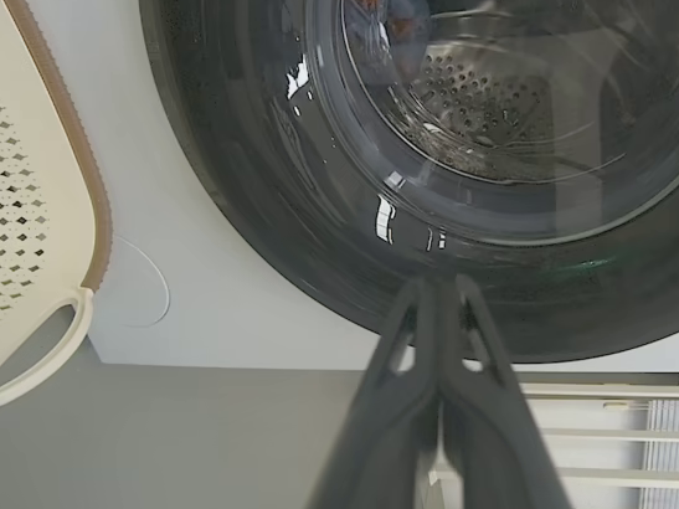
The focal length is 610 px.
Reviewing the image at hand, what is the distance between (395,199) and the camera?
0.463 m

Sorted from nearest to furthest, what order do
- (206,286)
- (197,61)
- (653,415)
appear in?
(197,61), (206,286), (653,415)

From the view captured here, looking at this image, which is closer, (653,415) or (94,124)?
(94,124)

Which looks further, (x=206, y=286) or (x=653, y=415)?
(x=653, y=415)

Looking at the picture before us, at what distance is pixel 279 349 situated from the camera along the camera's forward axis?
0.588m

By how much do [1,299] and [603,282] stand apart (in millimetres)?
423

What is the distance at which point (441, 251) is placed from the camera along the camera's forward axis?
1.494 feet

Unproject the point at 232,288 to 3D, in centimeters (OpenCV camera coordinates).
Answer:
(-9.0, 2.9, 55.9)

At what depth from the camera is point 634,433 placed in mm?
1638

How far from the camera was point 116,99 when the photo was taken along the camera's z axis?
0.477m

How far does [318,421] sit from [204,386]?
45.6 centimetres

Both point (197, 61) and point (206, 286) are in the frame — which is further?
point (206, 286)

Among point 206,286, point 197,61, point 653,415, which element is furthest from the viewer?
point 653,415

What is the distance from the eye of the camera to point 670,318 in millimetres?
402

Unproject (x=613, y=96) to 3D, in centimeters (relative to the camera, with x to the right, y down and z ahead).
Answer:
(19.4, -11.1, 39.8)

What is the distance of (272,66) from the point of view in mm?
400

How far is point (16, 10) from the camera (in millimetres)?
416

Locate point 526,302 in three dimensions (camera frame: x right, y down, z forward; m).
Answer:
(0.138, 0.037, 0.440)

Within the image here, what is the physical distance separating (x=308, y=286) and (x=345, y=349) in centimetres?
11.3

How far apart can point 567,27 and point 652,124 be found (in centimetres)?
9.1

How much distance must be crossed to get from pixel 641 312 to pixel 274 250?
0.269 metres

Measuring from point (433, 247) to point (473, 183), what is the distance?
0.062 metres

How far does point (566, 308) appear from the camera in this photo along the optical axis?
16.88 inches
